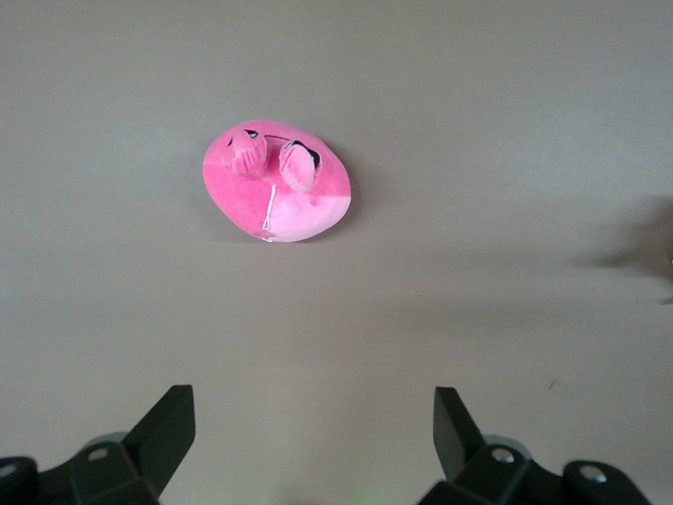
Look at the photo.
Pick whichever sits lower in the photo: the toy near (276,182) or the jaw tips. the jaw tips
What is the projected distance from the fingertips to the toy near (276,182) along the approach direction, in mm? ~306 millimeters
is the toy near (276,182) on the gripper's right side nope
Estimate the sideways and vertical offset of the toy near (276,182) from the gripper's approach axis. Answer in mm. left 62 millimeters, then up 120 millimeters
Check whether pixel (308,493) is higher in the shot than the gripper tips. nope
